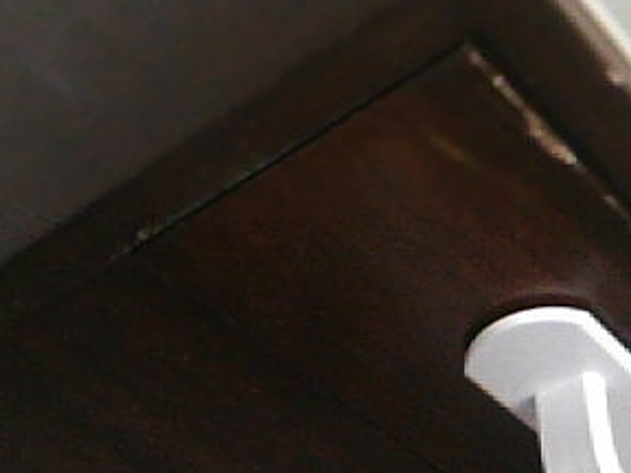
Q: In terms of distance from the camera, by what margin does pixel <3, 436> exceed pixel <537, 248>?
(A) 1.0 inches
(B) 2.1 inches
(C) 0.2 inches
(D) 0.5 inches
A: (B)
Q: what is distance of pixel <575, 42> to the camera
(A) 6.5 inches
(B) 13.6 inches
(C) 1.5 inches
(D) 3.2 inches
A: (A)
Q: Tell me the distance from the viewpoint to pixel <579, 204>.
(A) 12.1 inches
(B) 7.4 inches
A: (B)
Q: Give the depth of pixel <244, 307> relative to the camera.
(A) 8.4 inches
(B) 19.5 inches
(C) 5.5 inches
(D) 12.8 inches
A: (A)
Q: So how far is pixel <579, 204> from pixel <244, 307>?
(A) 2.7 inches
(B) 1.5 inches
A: (A)
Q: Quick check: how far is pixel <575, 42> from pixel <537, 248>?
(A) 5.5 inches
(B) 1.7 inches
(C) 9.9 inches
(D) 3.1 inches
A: (B)
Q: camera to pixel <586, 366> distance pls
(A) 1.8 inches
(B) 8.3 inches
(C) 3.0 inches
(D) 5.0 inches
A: (B)
